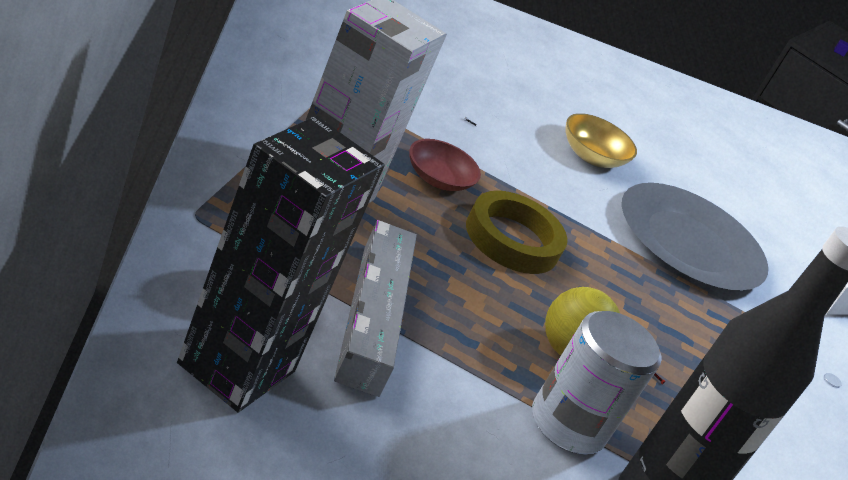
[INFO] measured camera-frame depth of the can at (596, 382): 97.2cm
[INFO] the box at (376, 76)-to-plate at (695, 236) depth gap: 32.3cm
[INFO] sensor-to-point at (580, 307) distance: 108.0cm
